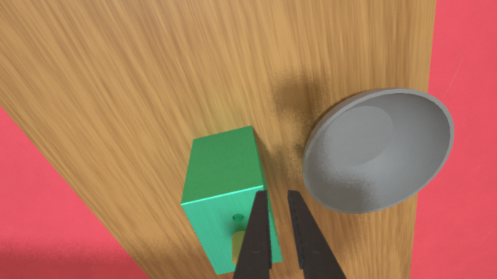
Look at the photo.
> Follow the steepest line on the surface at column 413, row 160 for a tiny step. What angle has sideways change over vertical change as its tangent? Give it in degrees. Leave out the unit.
35
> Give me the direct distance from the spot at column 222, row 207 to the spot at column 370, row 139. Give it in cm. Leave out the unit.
15.1
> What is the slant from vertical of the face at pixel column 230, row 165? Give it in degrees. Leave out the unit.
0
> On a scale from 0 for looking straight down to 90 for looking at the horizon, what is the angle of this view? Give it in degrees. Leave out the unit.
31
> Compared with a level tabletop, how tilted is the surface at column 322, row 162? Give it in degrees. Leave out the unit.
38
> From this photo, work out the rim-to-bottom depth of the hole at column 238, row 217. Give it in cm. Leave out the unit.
0.3
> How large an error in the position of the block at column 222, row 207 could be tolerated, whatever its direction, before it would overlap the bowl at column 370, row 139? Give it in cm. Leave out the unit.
3.0
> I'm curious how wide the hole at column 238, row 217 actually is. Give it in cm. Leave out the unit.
0.8
